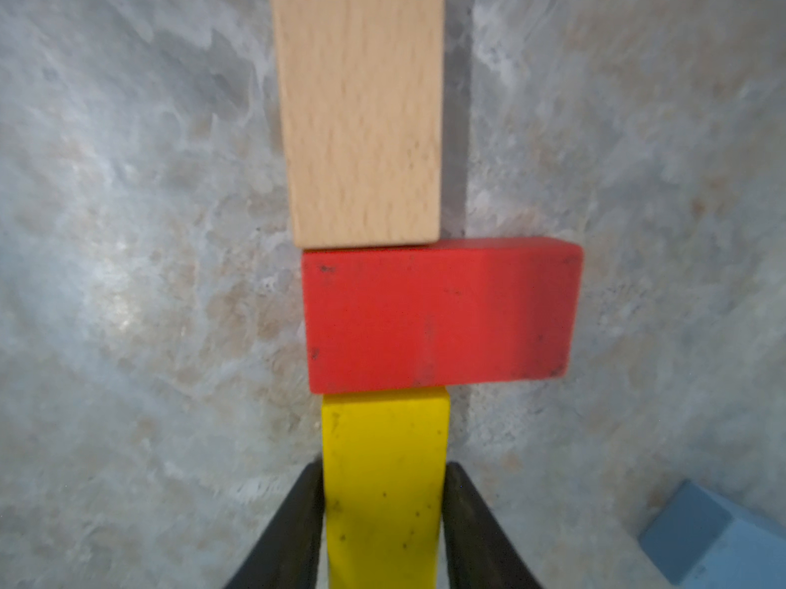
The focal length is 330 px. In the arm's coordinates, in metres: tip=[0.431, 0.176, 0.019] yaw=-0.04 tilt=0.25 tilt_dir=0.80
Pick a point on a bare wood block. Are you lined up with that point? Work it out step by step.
Bare wood block: pixel (359, 45)
Where the gripper would land: (388, 481)
Error right in the picture ~ -0.008 m
Error up in the picture ~ 0.097 m
Picture right, in the arm's axes = (cos(yaw), sin(yaw)) = (cos(-0.04), sin(-0.04)) = (0.999, -0.040)
Picture up, in the arm's axes = (-sin(yaw), cos(yaw)) = (0.040, 0.999)
Move = error right * picture right + error up * picture up = -0.008 * (0.999, -0.040) + 0.097 * (0.040, 0.999) = (-0.004, 0.097) m
Goal = tip + move = (0.431, 0.176) + (-0.004, 0.097) = (0.427, 0.273) m
Distance to move = sqrt((-0.004)**2 + 0.097**2) = 0.097 m
Lined up (within 0.02 m)? 0.097 >= 0.02, so no
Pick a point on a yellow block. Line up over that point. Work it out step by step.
Yellow block: pixel (385, 430)
Where the gripper would land: (388, 481)
Error right in the picture ~ -0.003 m
Error up in the picture ~ 0.024 m
Picture right, in the arm's axes = (cos(yaw), sin(yaw)) = (cos(-0.04), sin(-0.04)) = (0.999, -0.040)
Picture up, in the arm's axes = (-sin(yaw), cos(yaw)) = (0.040, 0.999)
Move = error right * picture right + error up * picture up = -0.003 * (0.999, -0.040) + 0.024 * (0.040, 0.999) = (-0.002, 0.024) m
Goal = tip + move = (0.431, 0.176) + (-0.002, 0.024) = (0.429, 0.200) m
Distance to move = sqrt((-0.002)**2 + 0.024**2) = 0.024 m
Already lined up (within 0.02 m)? 0.024 >= 0.02, so no
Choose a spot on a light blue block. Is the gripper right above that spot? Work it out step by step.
Light blue block: pixel (713, 546)
Where the gripper would land: (388, 481)
Error right in the picture ~ 0.102 m
Error up in the picture ~ -0.026 m
Picture right, in the arm's axes = (cos(yaw), sin(yaw)) = (cos(-0.04), sin(-0.04)) = (0.999, -0.040)
Picture up, in the arm's axes = (-sin(yaw), cos(yaw)) = (0.040, 0.999)
Move = error right * picture right + error up * picture up = 0.102 * (0.999, -0.040) + (-0.026) * (0.040, 0.999) = (0.101, -0.030) m
Goal = tip + move = (0.431, 0.176) + (0.101, -0.030) = (0.532, 0.146) m
Distance to move = sqrt(0.101**2 + (-0.030)**2) = 0.105 m
Lined up (within 0.02 m)? 0.105 >= 0.02, so no
